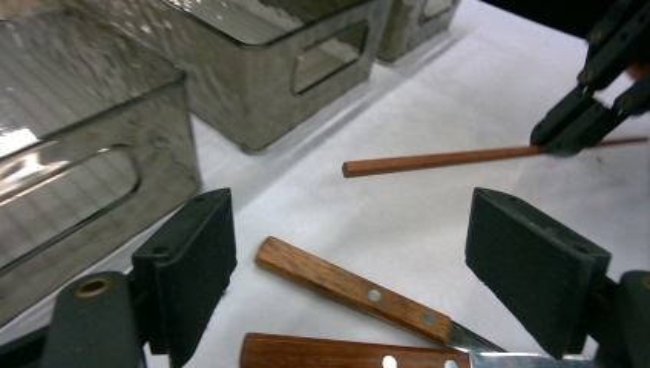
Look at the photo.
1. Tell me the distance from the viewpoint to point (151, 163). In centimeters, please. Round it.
15 centimeters
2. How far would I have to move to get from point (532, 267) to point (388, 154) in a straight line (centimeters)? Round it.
17 centimeters
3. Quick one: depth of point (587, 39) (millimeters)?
200 millimeters
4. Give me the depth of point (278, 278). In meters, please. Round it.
0.17 meters
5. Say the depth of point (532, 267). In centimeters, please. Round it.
7 centimeters
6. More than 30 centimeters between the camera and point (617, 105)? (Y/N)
N
